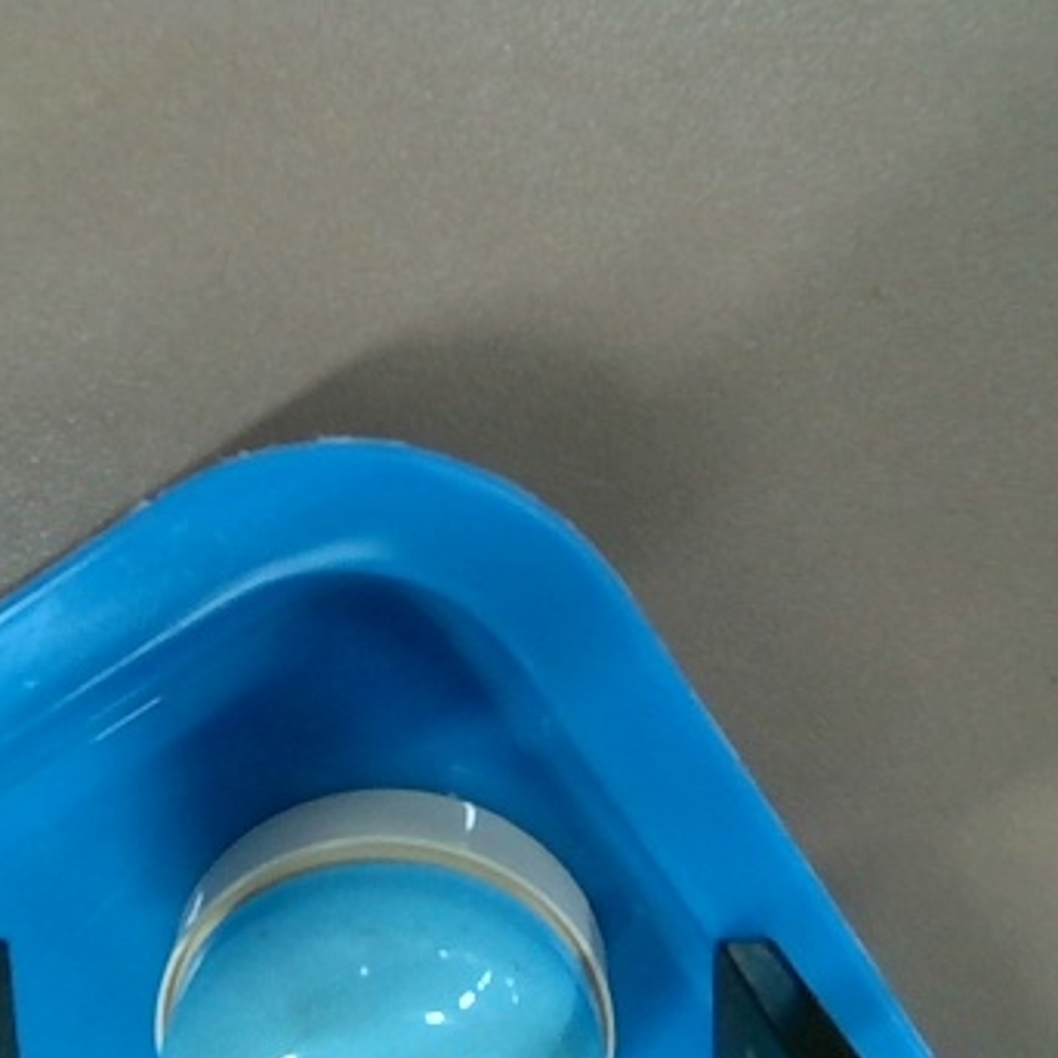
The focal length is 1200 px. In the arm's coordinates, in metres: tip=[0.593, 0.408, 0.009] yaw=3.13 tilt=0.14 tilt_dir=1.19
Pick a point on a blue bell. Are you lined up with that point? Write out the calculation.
Blue bell: pixel (380, 1019)
Where the gripper would land: (363, 957)
Error right in the image: about 0.004 m
Error up in the image: about 0.007 m, after correcting for the viewing angle (in raw pixels, the point is below the landing spot)
Image right, in the arm's axes = (cos(yaw), sin(yaw)) = (cos(3.13), sin(3.13)) = (-1.000, 0.012)
Image up, in the arm's axes = (-sin(yaw), cos(yaw)) = (-0.012, -1.000)
Move = error right * image right + error up * image up = 0.004 * (-1.000, 0.012) + 0.007 * (-0.012, -1.000) = (-0.004, -0.007) m
Goal = tip + move = (0.593, 0.408) + (-0.004, -0.007) = (0.589, 0.401) m
Distance to move = sqrt((-0.004)^2 + (-0.007)^2) = 0.008 m
Lined up (within 0.02 m)? 0.008 < 0.02, so yes
